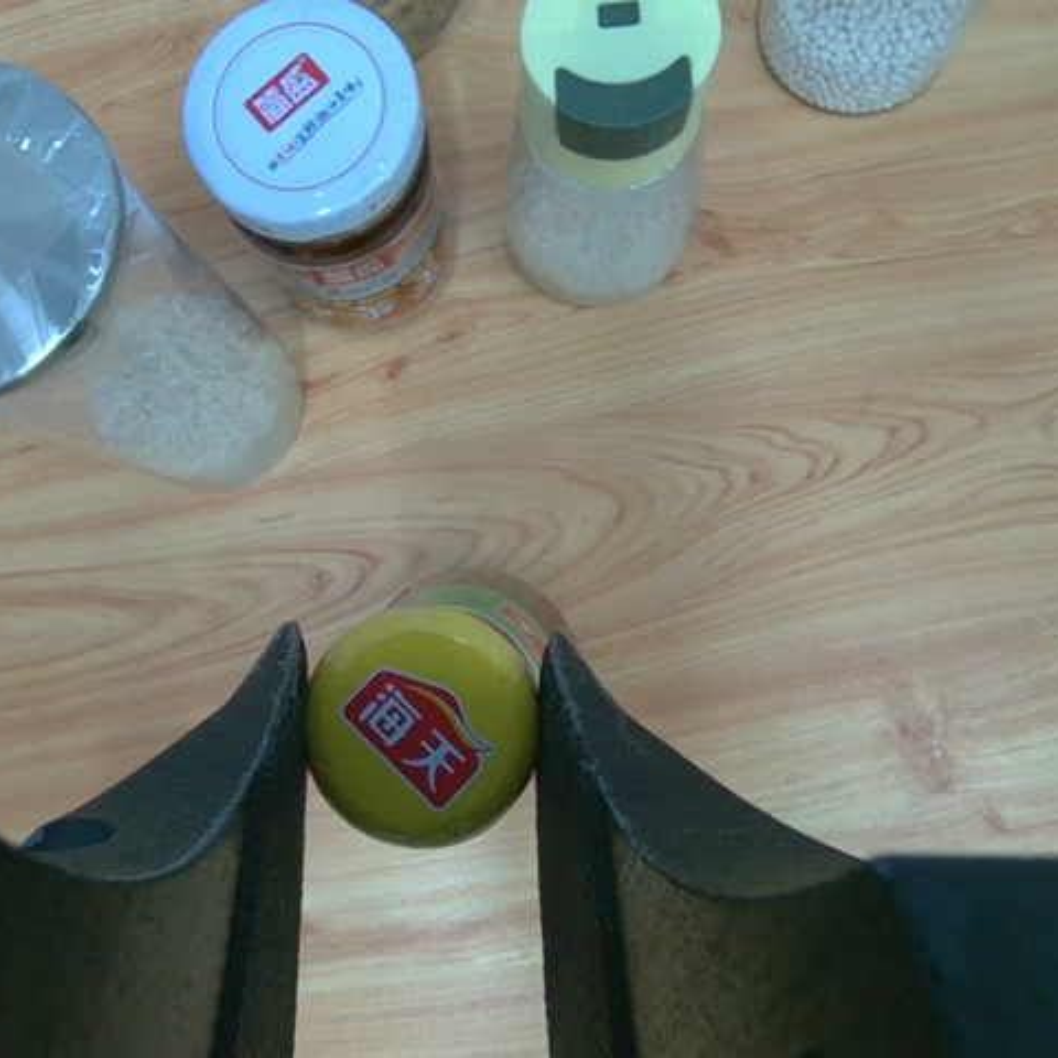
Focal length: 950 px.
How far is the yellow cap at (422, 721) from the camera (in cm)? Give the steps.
Physical size ≈ 3.2 cm
Edges: (422, 609), (422, 845)
Size in the image = 845 - 609 = 236 px
Depth = focal length · physical size / size in the image = 950 · 3.2 / 236 = 12.9 cm
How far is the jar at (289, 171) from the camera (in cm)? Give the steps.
Physical size ≈ 5.5 cm
Edges: (210, 190), (425, 141)
Size in the image = √((425 - 210)² + (190 - 141)²) = 221 px
Depth = focal length · physical size / size in the image = 950 · 5.5 / 221 = 23.6 cm
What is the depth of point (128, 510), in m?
0.334
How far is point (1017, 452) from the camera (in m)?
0.303
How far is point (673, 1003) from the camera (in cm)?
5.9
